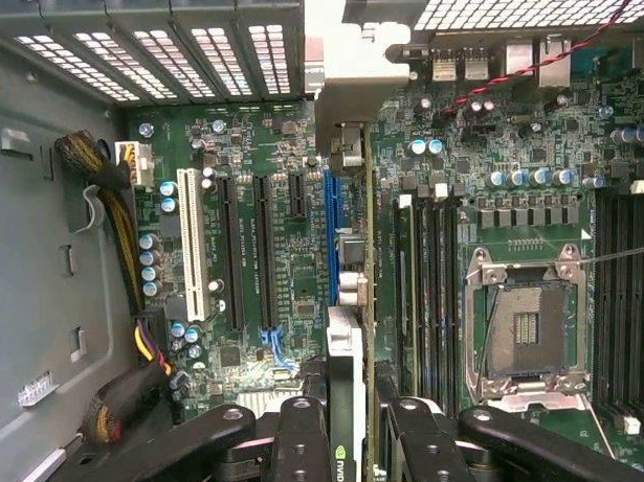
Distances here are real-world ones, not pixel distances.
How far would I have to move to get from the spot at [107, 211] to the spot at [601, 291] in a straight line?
29.0 cm

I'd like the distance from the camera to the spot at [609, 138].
24.7 cm

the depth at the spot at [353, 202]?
24.1 cm

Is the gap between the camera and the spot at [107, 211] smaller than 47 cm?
yes

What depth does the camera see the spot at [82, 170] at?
17.2 cm

